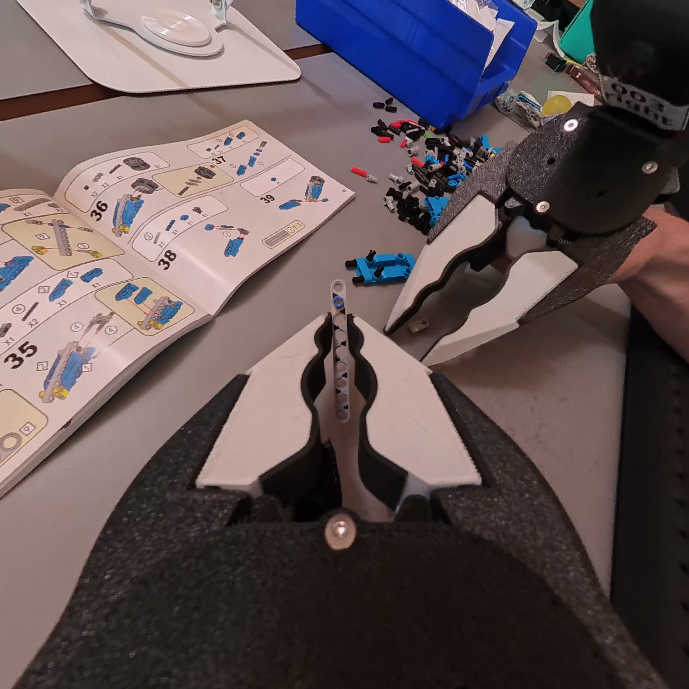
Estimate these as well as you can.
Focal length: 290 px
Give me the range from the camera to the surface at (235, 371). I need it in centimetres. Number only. 17.1
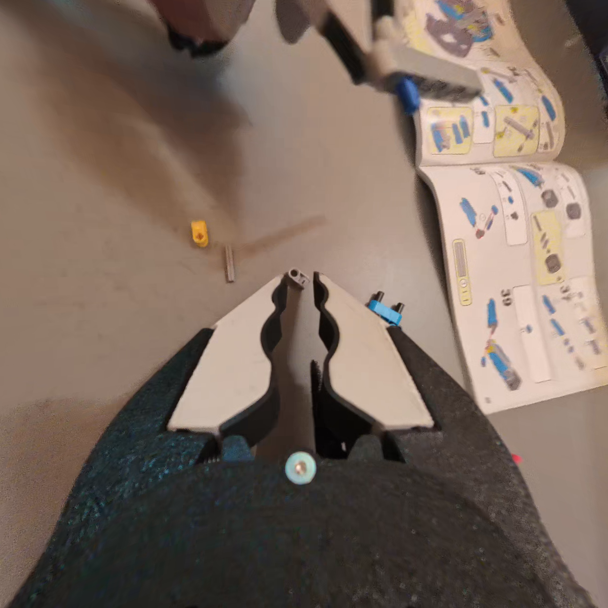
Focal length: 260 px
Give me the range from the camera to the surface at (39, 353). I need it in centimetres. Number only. 14.0
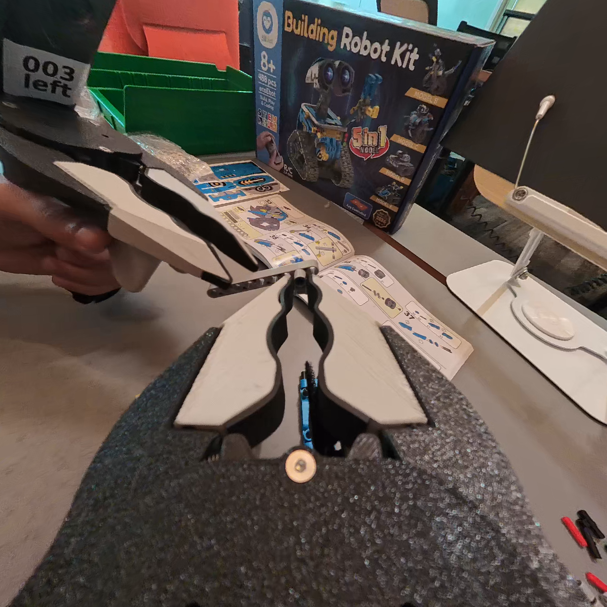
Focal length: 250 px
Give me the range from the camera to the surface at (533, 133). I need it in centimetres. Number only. 24.7
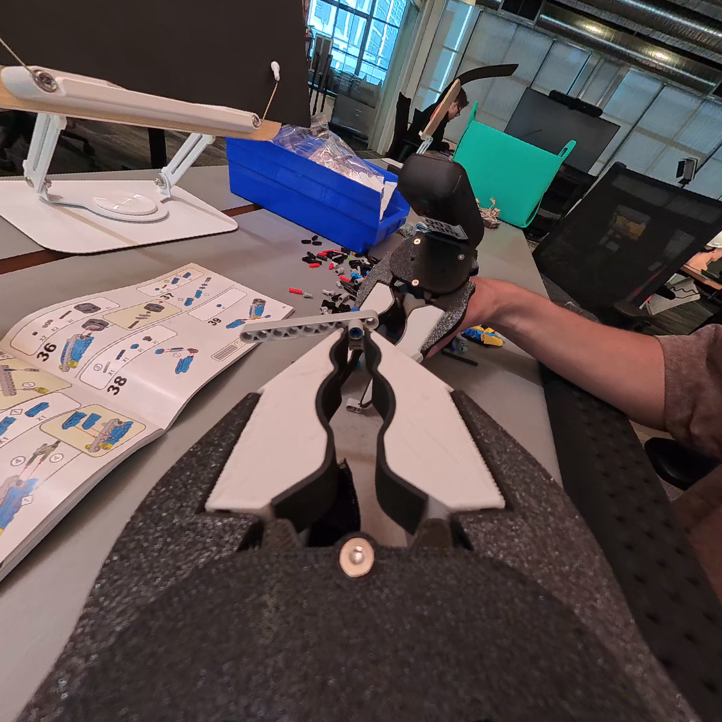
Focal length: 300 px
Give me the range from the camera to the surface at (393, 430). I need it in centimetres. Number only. 8.1
